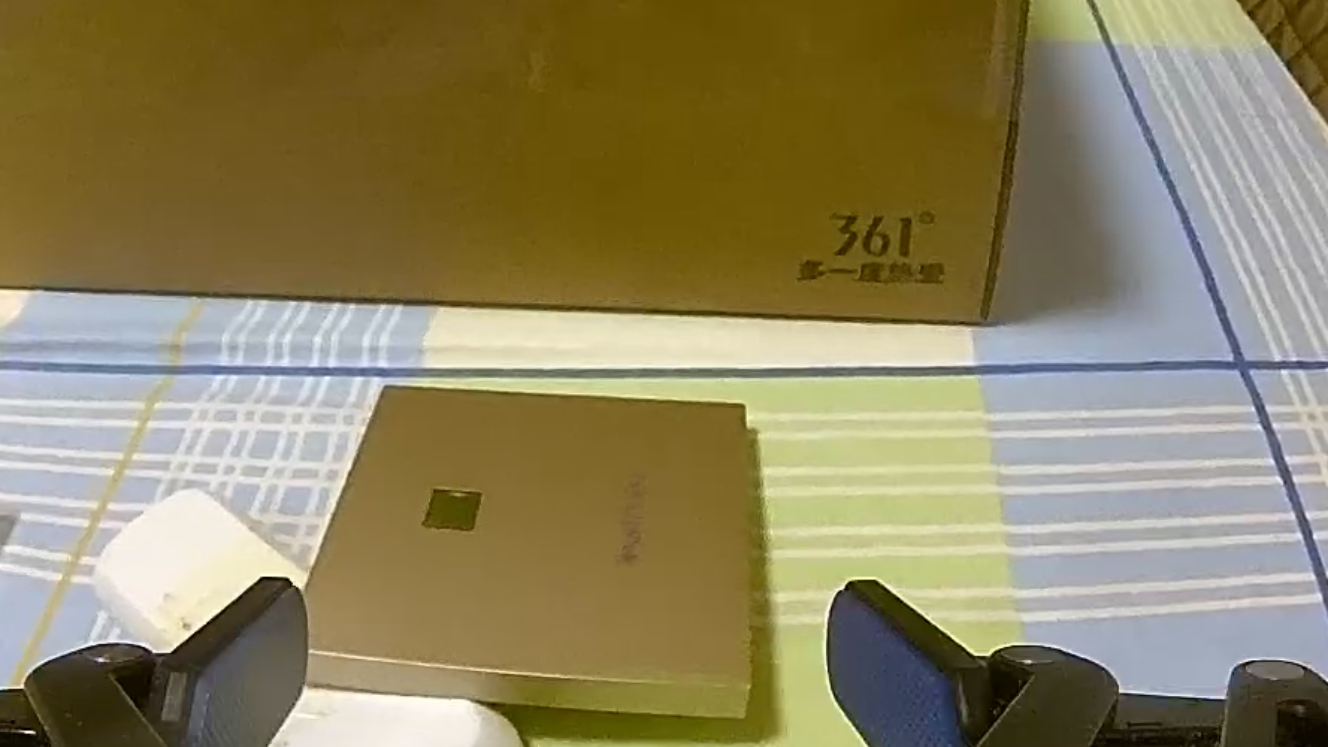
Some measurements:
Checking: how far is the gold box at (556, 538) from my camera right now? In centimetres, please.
Looks like 22.5 centimetres.

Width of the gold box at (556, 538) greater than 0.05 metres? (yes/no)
yes

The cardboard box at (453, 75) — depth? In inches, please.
10.0 inches or so.

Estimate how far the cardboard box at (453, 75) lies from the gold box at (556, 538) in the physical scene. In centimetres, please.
Roughly 10.9 centimetres in a straight line.

